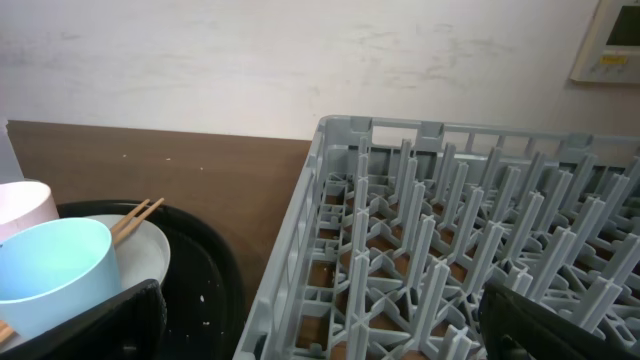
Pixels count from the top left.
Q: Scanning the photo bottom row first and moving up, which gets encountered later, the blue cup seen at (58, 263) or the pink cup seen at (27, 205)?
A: the pink cup
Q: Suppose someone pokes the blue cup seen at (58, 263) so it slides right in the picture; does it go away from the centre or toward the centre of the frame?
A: toward the centre
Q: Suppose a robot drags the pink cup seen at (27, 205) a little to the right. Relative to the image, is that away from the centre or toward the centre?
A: toward the centre
